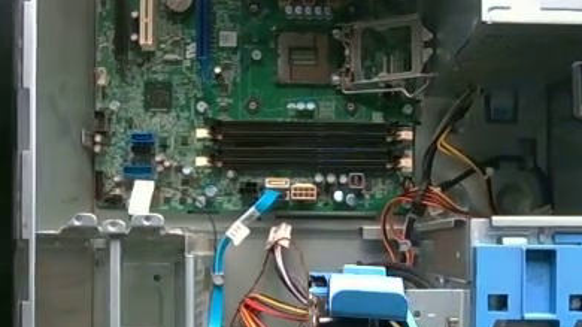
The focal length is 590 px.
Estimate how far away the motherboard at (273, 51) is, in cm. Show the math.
Actual span ≈ 24.8 cm
Edges: (98, 45), (427, 58)
Span in the image = √((427 − 98)² + (58 − 45)²) = 329 px
Depth = focal length × actual span / span in the image = 590 × 24.8 / 329 = 44.5 cm
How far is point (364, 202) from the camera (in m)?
0.454
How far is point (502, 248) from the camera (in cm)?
30.0
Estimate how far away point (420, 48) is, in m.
0.430
